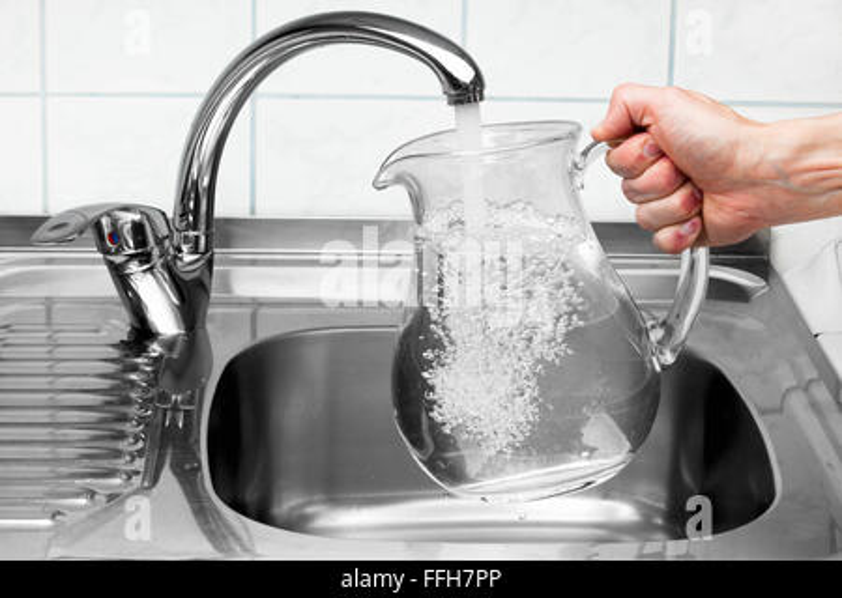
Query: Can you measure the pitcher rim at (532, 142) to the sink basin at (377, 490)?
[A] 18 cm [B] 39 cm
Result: [B] 39 cm
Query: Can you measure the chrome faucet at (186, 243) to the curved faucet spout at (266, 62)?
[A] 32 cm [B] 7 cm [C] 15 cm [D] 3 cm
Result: [C] 15 cm
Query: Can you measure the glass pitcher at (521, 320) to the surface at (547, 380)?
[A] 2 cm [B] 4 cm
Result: [B] 4 cm
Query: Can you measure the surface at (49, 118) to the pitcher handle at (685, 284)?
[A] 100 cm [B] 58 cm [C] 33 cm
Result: [B] 58 cm
